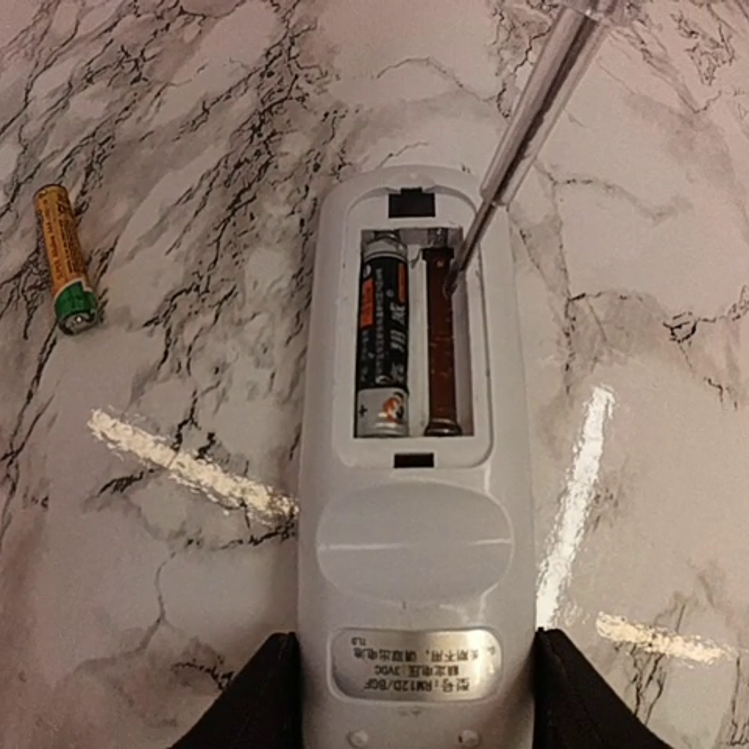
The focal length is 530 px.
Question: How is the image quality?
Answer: The image is somewhat grainy and soft, with bright reflections on the surface.

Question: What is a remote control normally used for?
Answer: It is used to operate a device from a distance.

Question: The gripper tips — how far from the white remote control at column 409, row 562? I need it in cm. Format: JSON
Answer: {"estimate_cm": 2.6}

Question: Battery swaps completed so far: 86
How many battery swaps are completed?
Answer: 86 battery swaps

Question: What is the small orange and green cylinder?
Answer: It is a battery.

